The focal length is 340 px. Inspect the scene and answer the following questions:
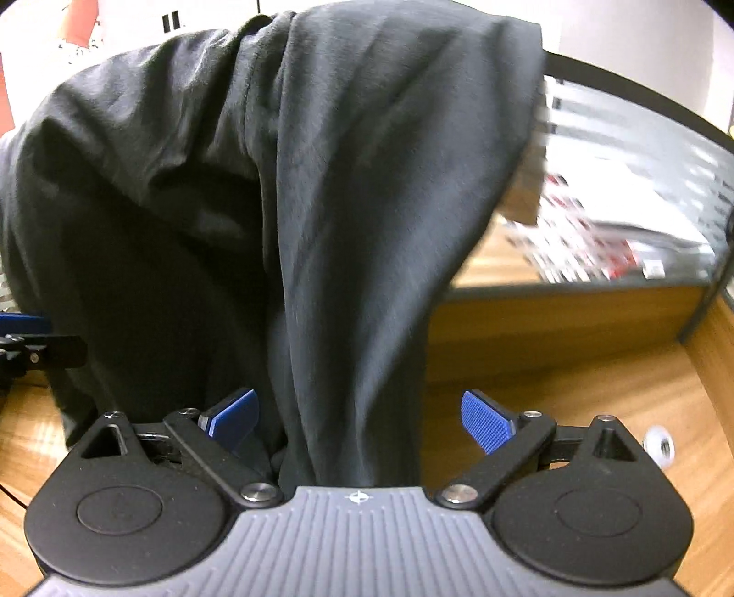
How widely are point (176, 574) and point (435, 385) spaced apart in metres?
0.39

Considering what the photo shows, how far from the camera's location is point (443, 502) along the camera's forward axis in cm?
5.2

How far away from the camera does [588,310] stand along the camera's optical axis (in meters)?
0.33

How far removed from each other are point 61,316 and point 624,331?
60.8cm

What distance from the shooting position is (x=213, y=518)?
0.147ft

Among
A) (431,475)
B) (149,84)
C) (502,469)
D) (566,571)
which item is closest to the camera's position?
(566,571)

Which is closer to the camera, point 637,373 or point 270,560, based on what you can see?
point 270,560

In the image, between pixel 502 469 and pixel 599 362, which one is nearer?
pixel 502 469

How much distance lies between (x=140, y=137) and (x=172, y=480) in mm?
162

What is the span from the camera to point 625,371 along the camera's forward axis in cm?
38.4

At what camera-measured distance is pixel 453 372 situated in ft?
1.25

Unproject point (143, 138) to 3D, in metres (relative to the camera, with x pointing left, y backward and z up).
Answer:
(0.108, -0.132, 0.089)

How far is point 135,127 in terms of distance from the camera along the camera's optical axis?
127 millimetres

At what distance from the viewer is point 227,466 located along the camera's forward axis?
62mm

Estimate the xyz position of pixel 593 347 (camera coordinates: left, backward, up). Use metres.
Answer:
(-0.320, -0.382, -0.045)

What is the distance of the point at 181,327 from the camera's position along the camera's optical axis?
0.21 m

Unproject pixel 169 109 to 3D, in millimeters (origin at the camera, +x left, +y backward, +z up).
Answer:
(95, -132, 104)

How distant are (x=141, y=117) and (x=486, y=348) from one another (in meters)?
0.36

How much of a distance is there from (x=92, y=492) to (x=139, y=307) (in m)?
0.18

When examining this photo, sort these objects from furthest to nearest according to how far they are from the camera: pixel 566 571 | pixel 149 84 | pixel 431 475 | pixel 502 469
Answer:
pixel 431 475, pixel 149 84, pixel 502 469, pixel 566 571

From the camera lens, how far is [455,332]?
1.086 ft

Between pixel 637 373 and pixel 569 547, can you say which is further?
pixel 637 373

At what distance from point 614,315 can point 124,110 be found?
0.51 metres
